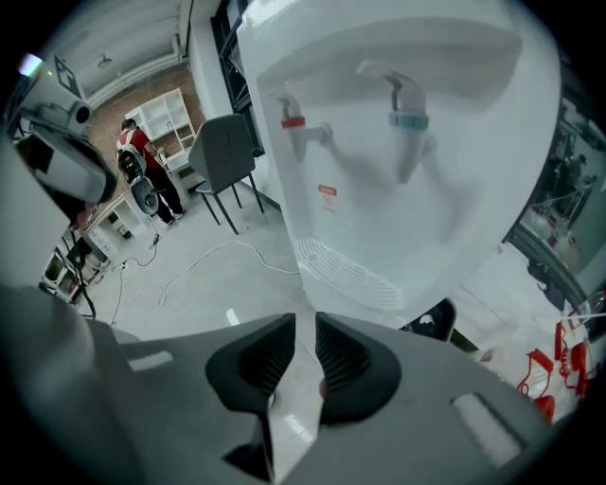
Q1. What's the distance to the drip tray at x=346, y=270 from the camera position, in meters? Leave out the unit.
A1. 0.245

Q2. The spot at pixel x=391, y=270: how much farther than the spot at pixel x=349, y=123, in meters? Leave out the unit.
A2. 0.069

Q3. Identify the one closer to the camera: the spot at pixel x=202, y=220 or the spot at pixel x=429, y=230.
A3. spot at pixel x=429, y=230

Q4. is the spot at pixel x=322, y=329 more distant from the lens than the spot at pixel x=247, y=231
A4. no

Q5. What's the camera's distance to the spot at pixel x=368, y=186, in meters? Leave out the unit.
A5. 0.150

Q6. What's the distance between the spot at pixel x=391, y=270 and the drip tray at x=346, y=270, in meters? Leave out the unit.
A6. 0.078

Q7. Checking: how far is the spot at pixel x=322, y=329 from the spot at pixel x=349, y=123, in meters? Leave out the unit.
A7. 0.190

